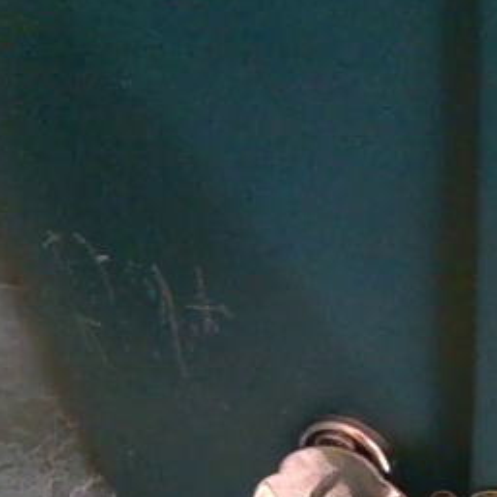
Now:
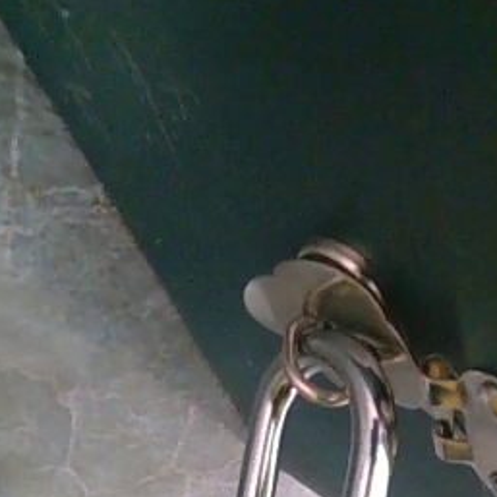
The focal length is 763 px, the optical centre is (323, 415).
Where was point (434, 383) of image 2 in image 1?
moved
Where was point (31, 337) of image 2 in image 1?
out of view
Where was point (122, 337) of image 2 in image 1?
out of view
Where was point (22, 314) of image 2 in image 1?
out of view
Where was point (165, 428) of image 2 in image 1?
out of view
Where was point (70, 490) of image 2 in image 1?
out of view
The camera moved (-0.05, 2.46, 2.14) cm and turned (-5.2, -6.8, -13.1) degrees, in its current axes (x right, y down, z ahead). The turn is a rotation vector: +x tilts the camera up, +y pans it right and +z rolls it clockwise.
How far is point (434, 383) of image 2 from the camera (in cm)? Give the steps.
In image 1: it moved, so can't triangulate
Depth ≈ 7.9 cm
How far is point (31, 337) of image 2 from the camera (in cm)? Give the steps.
In image 1: out of view, so can't triangulate
Depth ≈ 10.1 cm
